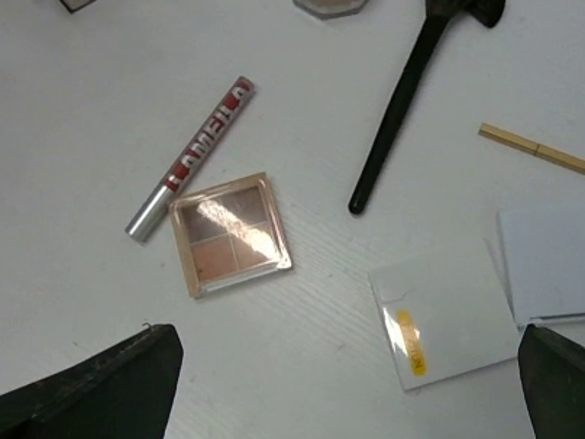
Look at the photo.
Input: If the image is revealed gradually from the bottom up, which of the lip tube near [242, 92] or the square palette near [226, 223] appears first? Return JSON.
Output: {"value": "the square palette"}
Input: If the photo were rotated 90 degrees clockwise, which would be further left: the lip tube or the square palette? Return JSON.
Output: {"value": "the square palette"}
